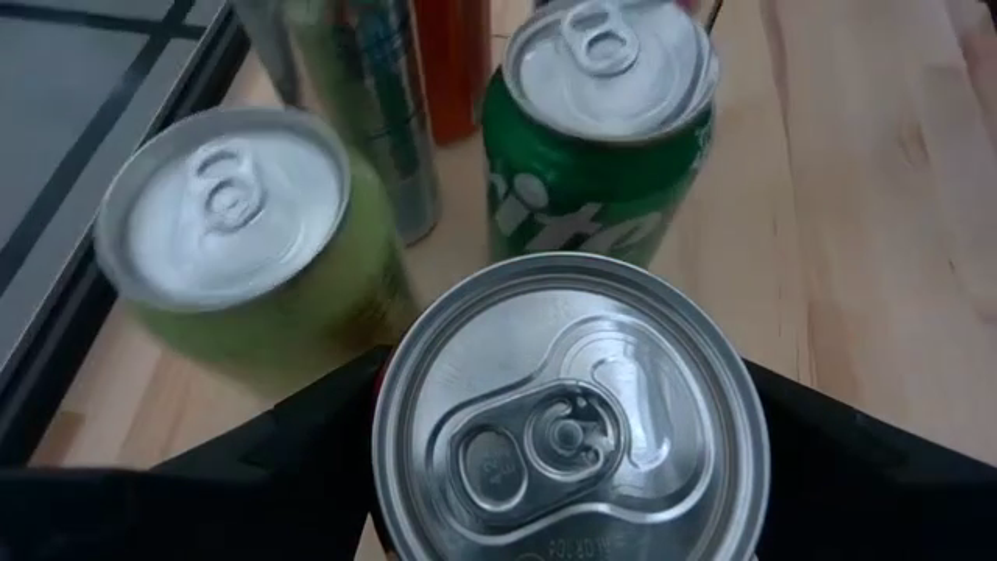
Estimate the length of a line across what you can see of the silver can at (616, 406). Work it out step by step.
Real span ≈ 5.9 cm
Edge pixels: (377, 406), (759, 406)
Span in the image = 759 - 377 = 382 px
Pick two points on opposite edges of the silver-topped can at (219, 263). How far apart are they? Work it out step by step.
Real span ≈ 5.9 cm
Edge pixels: (131, 306), (381, 187)
Span in the image = sqrt((381 - 131)^2 + (306 - 187)^2) = 277 px
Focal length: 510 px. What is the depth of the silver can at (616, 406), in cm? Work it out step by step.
Depth = focal length * real span / span in the image = 510 * 5.9 / 382 = 7.9 cm
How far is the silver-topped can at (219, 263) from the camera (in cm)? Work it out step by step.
Depth = focal length * real span / span in the image = 510 * 5.9 / 277 = 10.9 cm
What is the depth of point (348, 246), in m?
0.114
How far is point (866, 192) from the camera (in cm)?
31.5
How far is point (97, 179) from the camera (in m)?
1.262
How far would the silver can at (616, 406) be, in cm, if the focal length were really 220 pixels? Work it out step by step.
Depth = focal length * real span / span in the image = 220 * 5.9 / 382 = 3.4 cm
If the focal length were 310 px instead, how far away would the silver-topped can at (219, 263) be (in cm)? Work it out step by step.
Depth = focal length * real span / span in the image = 310 * 5.9 / 277 = 6.6 cm
